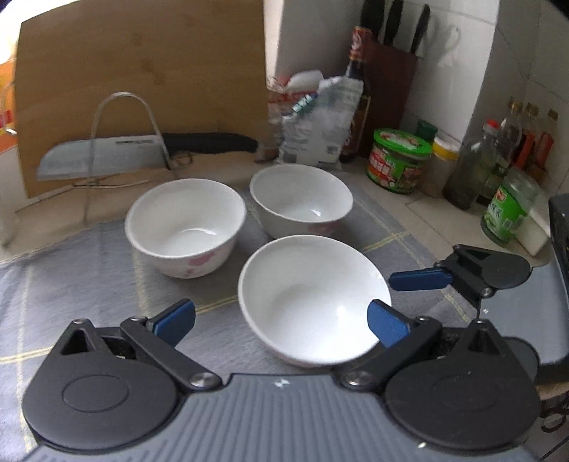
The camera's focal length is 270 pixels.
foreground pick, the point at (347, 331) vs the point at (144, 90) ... The point at (347, 331).
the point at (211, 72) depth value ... 285 mm.
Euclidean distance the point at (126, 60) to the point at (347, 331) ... 377 mm.
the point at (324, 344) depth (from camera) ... 197 mm.
